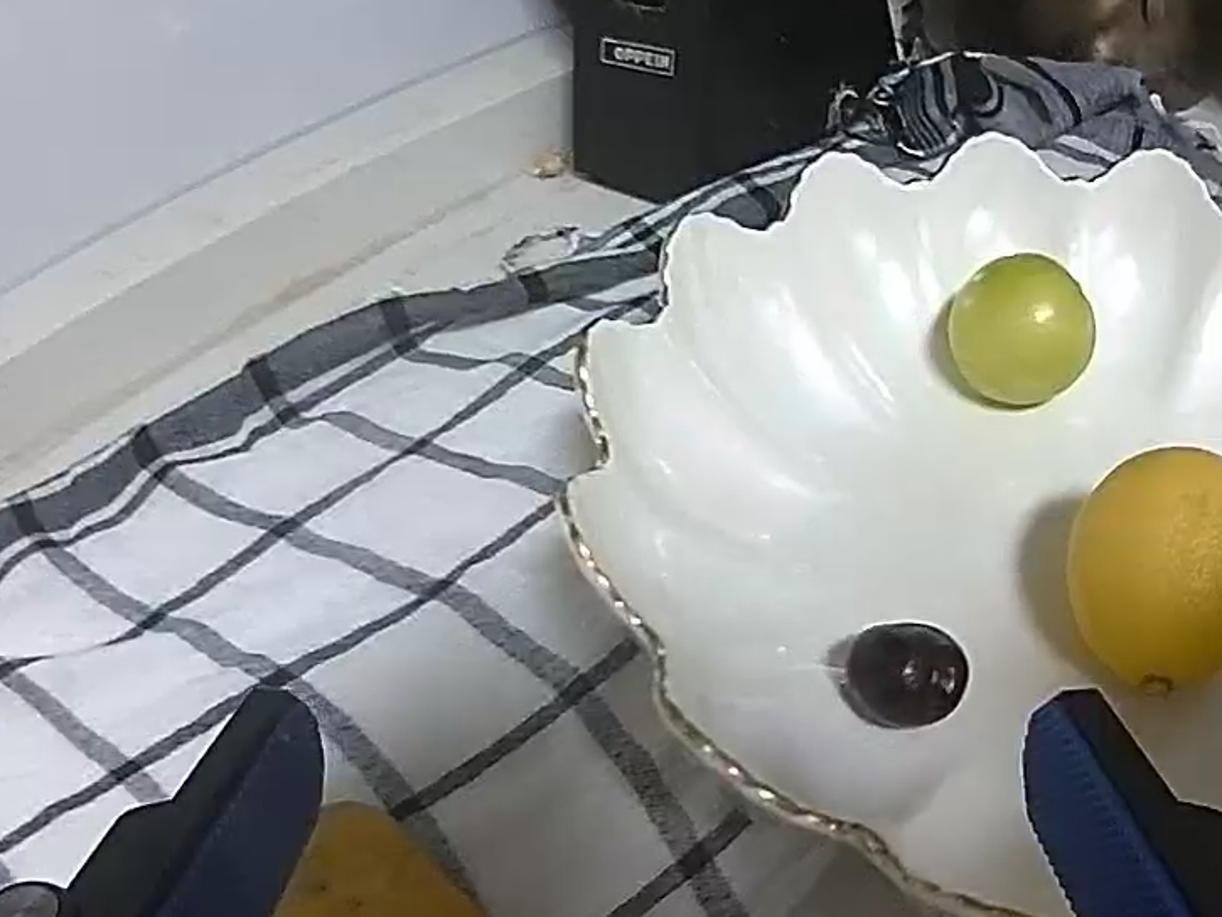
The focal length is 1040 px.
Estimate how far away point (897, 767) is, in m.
0.23
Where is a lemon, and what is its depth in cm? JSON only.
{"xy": [1170, 565], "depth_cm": 22.0}
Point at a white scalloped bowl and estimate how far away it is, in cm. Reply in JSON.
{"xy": [787, 461], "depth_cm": 31.3}
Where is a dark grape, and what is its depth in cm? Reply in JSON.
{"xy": [905, 675], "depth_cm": 23.3}
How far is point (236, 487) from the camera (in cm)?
33.7
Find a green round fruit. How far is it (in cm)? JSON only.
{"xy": [1018, 329], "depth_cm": 31.0}
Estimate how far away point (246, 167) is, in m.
0.41
